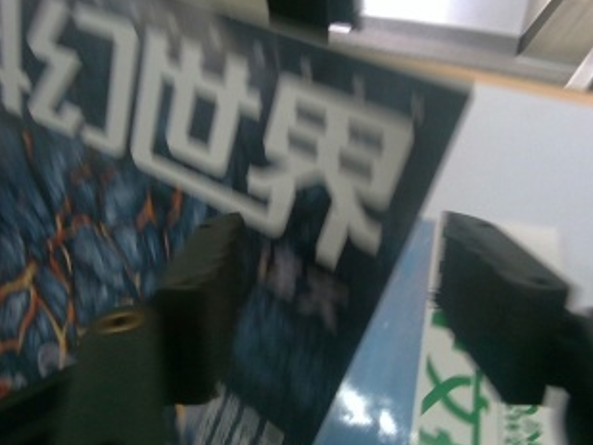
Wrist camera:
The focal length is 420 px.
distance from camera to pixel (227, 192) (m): 0.122
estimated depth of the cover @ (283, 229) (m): 0.122
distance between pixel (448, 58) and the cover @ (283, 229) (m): 1.800
